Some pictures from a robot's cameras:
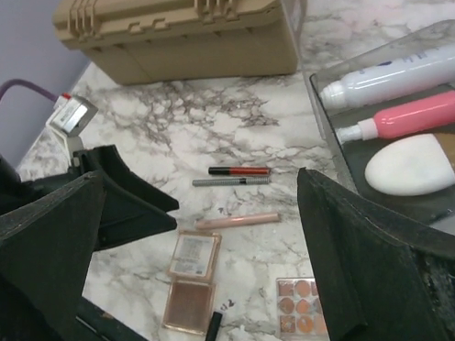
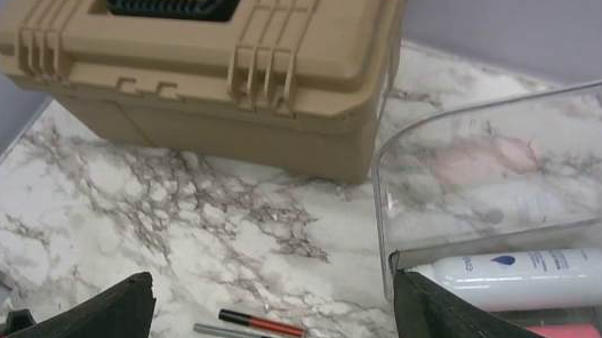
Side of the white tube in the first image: right.
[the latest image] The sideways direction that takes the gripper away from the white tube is left.
